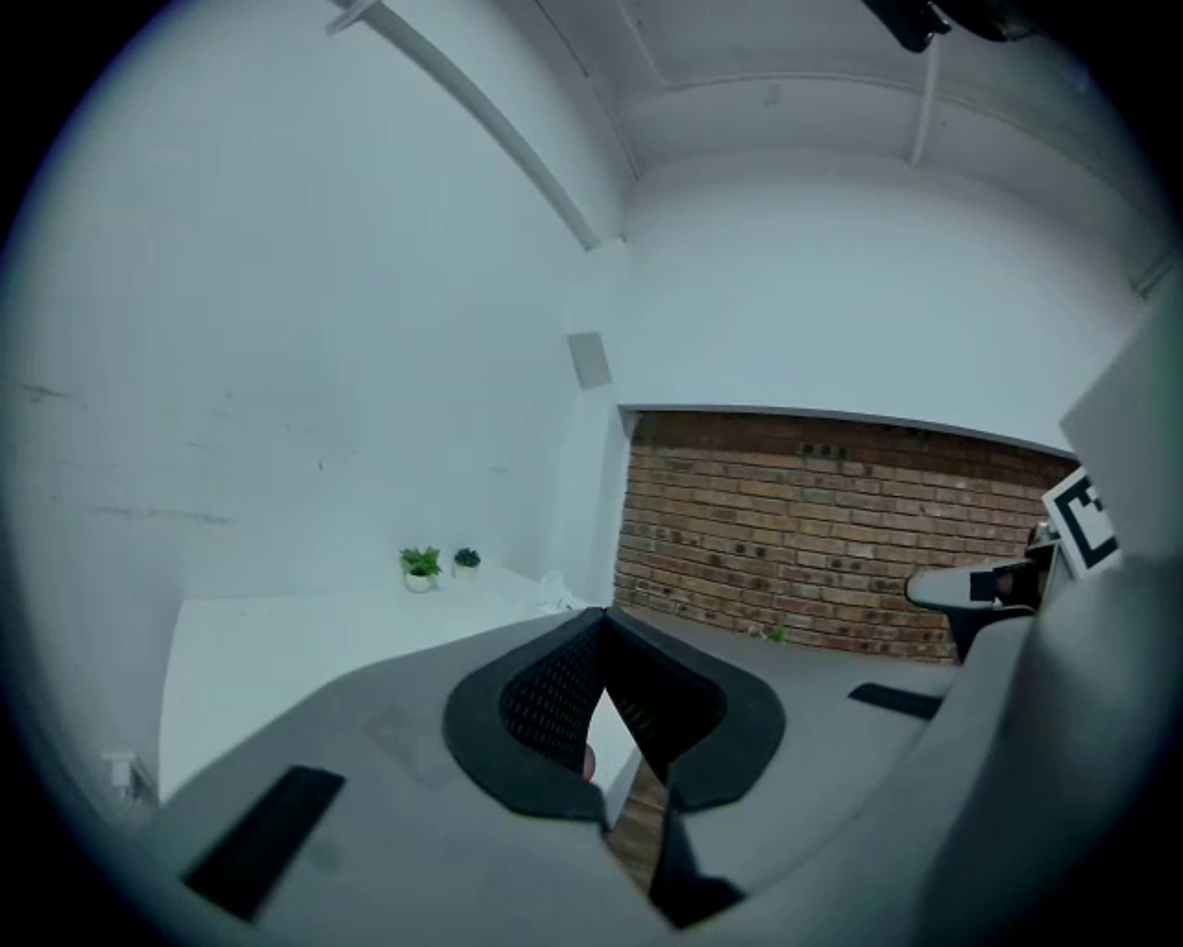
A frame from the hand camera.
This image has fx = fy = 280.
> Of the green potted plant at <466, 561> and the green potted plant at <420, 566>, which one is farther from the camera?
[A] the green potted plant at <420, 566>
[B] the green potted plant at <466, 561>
B
